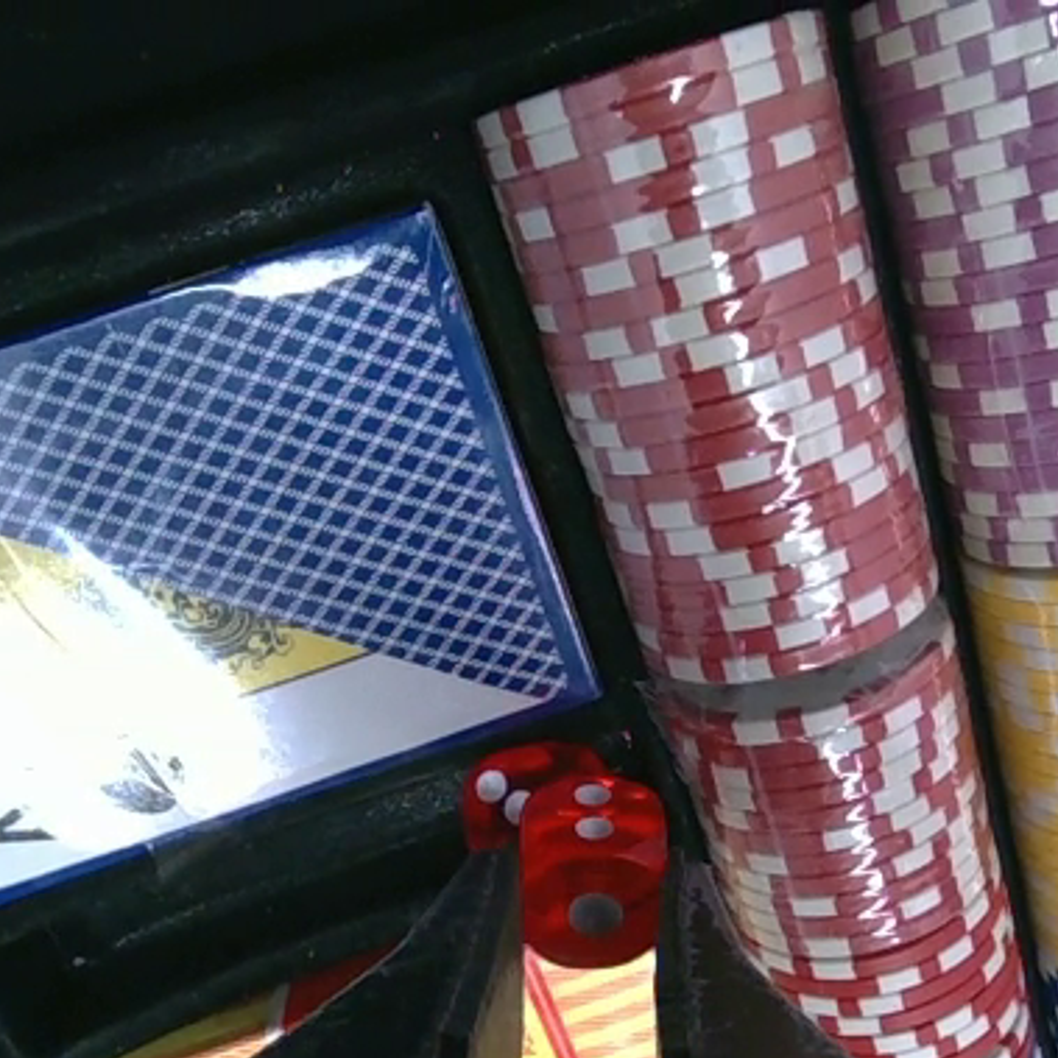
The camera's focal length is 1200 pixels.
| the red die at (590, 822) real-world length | 0.023 meters |
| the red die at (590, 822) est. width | 0.016 meters |
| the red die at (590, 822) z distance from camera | 0.142 meters |
